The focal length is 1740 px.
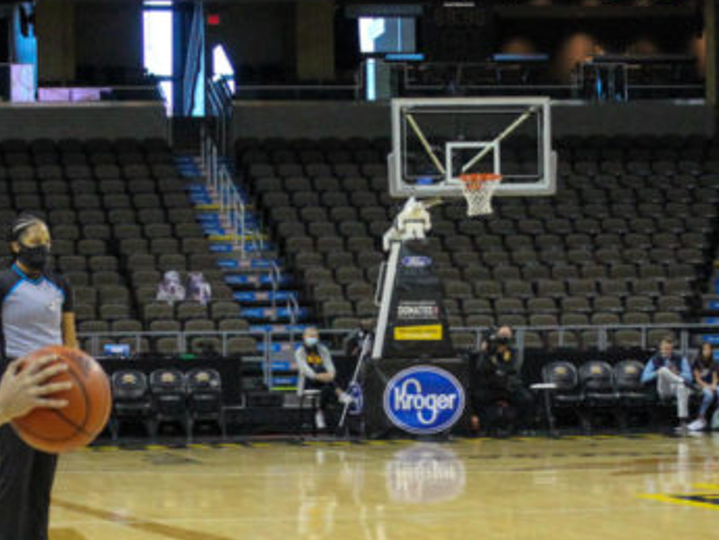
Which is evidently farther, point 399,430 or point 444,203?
point 444,203

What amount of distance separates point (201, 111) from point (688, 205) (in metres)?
9.25

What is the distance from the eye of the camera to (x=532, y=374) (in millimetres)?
22587

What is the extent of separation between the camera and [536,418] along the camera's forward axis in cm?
2255

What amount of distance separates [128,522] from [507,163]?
14329mm

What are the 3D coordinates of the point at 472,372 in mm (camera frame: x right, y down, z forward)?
(1399, 1273, 21674)

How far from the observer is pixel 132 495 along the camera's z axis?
13910 millimetres

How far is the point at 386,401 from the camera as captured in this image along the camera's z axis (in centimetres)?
2113

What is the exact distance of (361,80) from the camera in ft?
105

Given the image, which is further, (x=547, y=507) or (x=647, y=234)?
(x=647, y=234)

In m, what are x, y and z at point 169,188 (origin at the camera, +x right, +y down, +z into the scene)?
(-3.09, -1.32, 28.47)

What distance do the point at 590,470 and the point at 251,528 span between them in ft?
18.2

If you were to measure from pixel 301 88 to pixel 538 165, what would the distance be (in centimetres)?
766

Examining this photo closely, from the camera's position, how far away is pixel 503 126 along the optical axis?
2526 cm

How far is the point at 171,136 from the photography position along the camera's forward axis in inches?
1232

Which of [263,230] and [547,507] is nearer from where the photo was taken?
[547,507]

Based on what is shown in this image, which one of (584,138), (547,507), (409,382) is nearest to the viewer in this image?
(547,507)

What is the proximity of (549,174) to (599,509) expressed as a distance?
42.3 ft

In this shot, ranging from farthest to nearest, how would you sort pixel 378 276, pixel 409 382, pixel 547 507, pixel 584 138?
pixel 584 138 > pixel 378 276 > pixel 409 382 > pixel 547 507

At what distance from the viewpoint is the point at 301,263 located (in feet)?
86.7

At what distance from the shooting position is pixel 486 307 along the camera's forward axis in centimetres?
2497

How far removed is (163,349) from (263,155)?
8068 millimetres

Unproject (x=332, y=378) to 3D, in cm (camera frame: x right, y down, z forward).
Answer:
(-33, 134, 2143)
